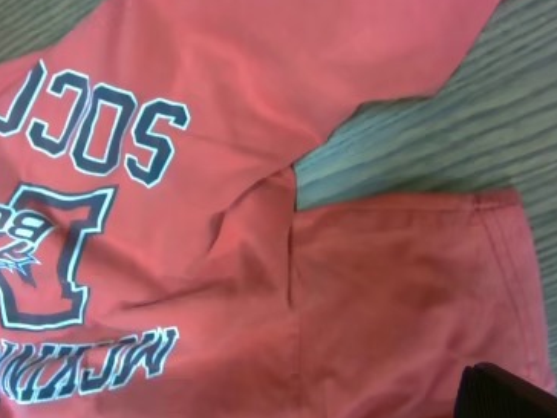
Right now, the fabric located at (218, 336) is 20 cm from the gripper tips.
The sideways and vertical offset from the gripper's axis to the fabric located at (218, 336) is 1 cm to the left and 12 cm down.
